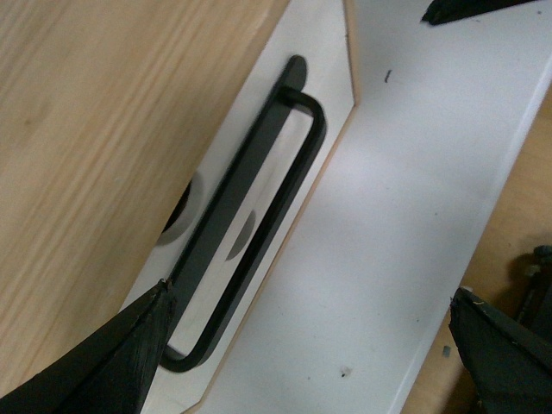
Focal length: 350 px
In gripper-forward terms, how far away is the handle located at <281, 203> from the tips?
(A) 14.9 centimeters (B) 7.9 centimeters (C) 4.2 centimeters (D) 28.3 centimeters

B

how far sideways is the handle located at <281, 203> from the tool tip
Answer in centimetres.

0.6 centimeters left.

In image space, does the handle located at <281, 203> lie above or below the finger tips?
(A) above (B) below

A

